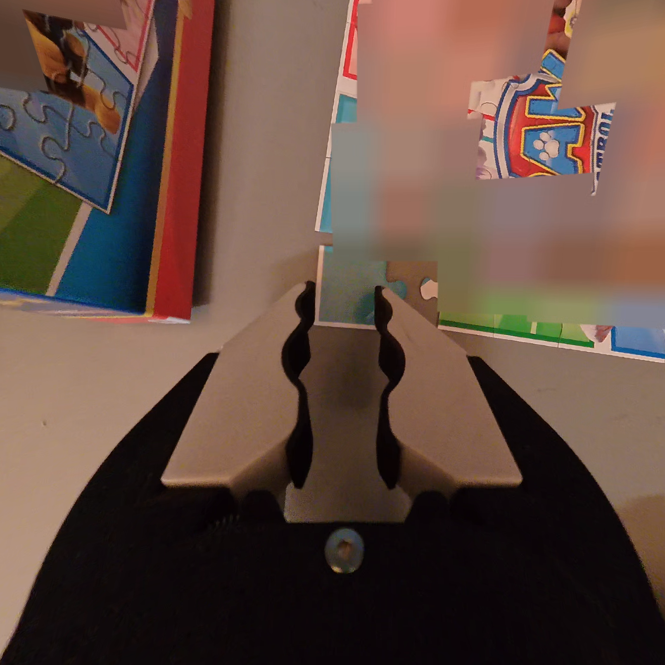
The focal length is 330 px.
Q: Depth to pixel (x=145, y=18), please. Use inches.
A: Looks like 4.5 inches.
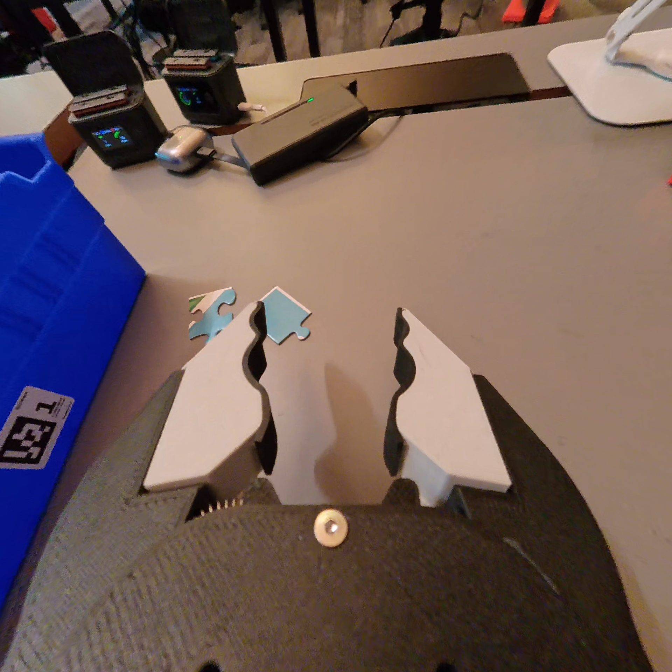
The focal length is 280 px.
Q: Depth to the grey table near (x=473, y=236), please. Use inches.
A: Looks like 8.6 inches.
